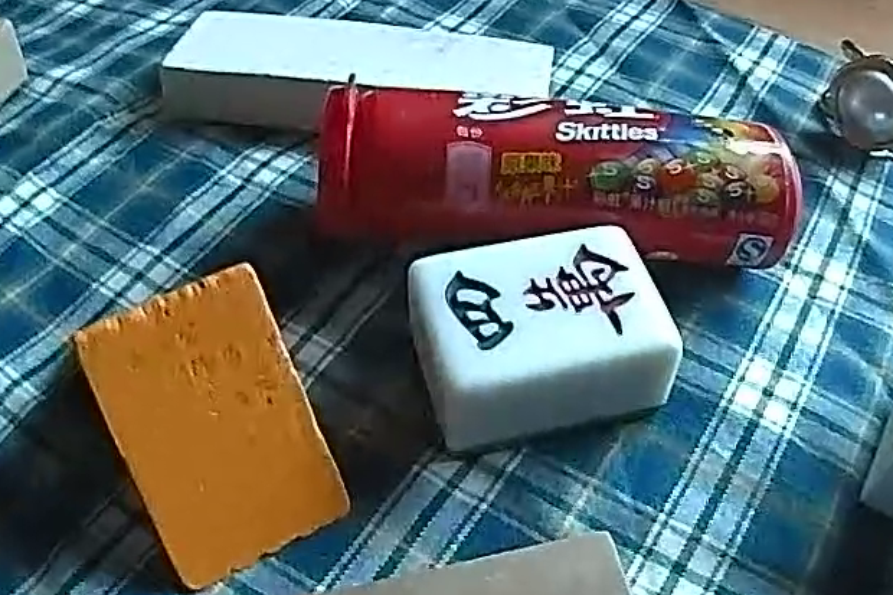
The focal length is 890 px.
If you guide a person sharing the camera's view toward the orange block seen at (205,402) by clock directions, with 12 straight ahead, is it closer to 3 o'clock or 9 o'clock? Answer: 9 o'clock
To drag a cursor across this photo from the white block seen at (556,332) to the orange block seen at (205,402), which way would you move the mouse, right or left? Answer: left
